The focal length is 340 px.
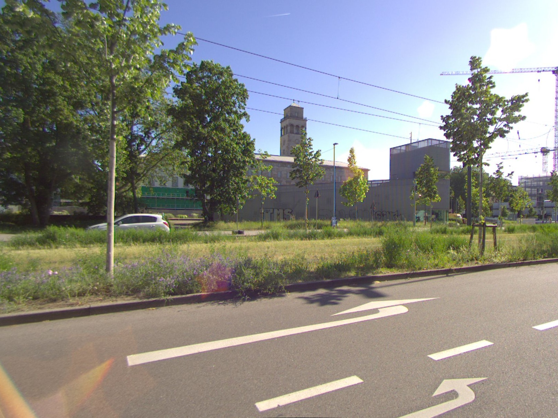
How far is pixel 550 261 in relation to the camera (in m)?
9.29

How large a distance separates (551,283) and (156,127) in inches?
1700

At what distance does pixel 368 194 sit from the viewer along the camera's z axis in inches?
1914

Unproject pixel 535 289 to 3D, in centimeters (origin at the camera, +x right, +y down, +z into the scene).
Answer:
(478, 145, 606)

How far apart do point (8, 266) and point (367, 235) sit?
14531 millimetres

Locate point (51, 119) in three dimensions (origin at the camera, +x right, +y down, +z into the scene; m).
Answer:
(-17.85, -6.81, 28.53)

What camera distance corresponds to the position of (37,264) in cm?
691

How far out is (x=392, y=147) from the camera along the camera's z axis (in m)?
60.7

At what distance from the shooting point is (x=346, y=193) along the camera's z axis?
39896mm

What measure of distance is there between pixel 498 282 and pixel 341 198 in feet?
133

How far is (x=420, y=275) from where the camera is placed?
7.46 meters

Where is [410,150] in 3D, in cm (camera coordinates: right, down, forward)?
(2223, -955, 5657)

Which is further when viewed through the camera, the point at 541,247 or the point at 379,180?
the point at 379,180

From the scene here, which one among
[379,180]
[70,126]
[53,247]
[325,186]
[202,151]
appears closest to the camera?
[53,247]

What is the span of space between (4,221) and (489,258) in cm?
3330

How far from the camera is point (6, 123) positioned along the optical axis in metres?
29.3

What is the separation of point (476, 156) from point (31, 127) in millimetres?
30350

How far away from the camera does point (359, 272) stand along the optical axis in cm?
687

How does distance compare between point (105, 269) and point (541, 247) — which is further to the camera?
point (541, 247)

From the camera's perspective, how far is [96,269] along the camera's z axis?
573cm

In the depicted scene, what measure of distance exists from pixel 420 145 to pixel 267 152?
31.7 meters

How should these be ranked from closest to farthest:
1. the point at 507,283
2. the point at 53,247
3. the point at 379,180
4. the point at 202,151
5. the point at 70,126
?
the point at 507,283 → the point at 53,247 → the point at 70,126 → the point at 202,151 → the point at 379,180
